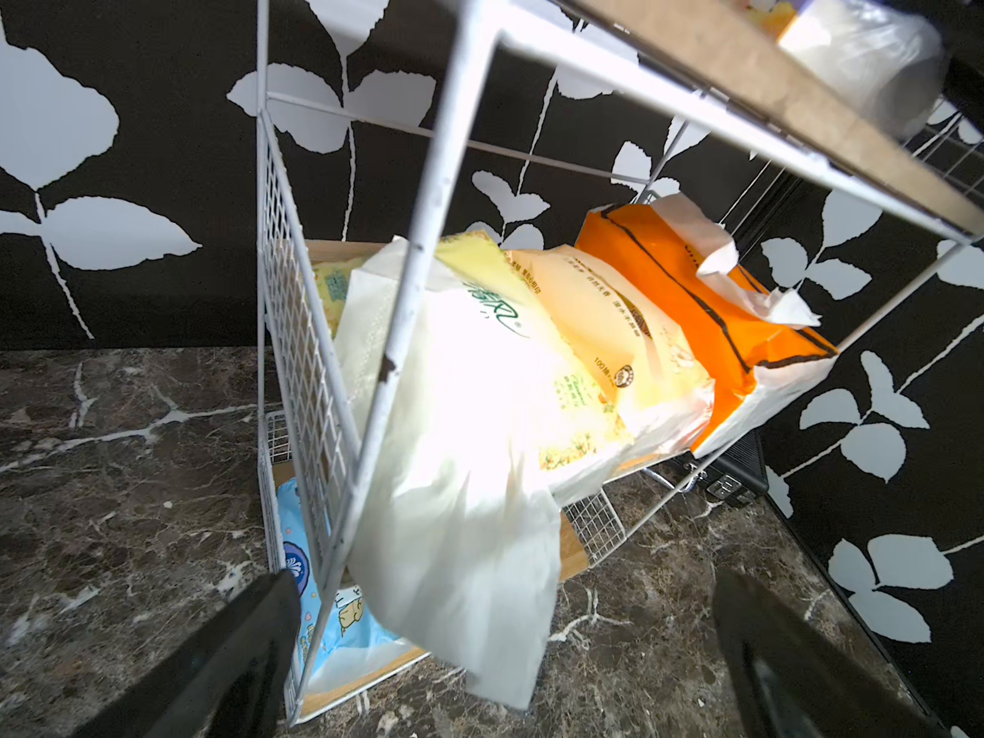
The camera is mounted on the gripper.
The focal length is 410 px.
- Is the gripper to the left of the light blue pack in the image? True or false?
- False
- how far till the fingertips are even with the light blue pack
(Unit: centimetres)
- Approx. 11.7 centimeters
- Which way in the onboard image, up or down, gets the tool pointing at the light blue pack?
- Down
